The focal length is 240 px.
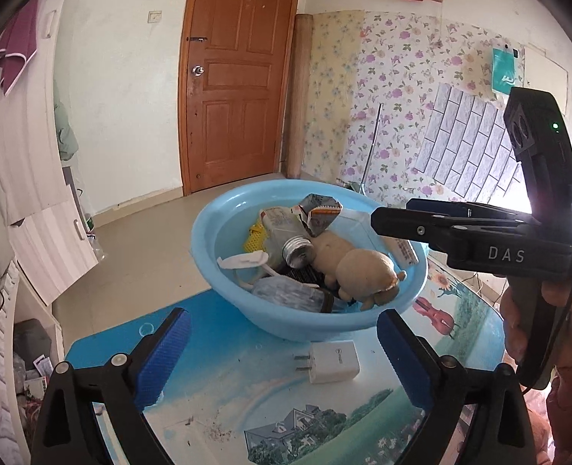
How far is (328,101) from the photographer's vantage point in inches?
59.65

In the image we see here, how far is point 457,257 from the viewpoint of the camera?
0.090m

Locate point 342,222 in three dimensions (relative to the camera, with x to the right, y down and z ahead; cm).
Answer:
(6.0, -1.0, 24.1)

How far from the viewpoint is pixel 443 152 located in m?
1.058

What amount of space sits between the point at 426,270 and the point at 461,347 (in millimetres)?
148

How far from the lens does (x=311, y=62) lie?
1458 millimetres

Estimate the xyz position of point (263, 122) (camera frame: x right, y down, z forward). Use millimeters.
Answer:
(-172, -857, 1684)

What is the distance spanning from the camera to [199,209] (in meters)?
1.437

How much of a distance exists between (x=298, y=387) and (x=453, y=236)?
184 millimetres

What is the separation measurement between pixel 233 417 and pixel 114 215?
1540 mm

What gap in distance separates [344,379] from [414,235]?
0.155 meters

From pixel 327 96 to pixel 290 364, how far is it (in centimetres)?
174.5

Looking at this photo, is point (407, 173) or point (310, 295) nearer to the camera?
point (310, 295)

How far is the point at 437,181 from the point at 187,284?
144.0cm

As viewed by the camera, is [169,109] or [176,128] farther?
[176,128]

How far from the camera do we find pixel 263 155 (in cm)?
187.2

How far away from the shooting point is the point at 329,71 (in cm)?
139.5

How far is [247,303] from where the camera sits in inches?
6.00

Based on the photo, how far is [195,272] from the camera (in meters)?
1.012

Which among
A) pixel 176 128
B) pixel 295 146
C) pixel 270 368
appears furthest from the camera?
pixel 295 146

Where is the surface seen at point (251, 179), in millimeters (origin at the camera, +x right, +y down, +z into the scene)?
(-280, -426, 1857)

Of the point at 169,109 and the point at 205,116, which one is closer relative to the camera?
the point at 169,109

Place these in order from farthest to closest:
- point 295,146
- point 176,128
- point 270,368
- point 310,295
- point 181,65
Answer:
point 295,146 > point 176,128 > point 181,65 > point 270,368 > point 310,295
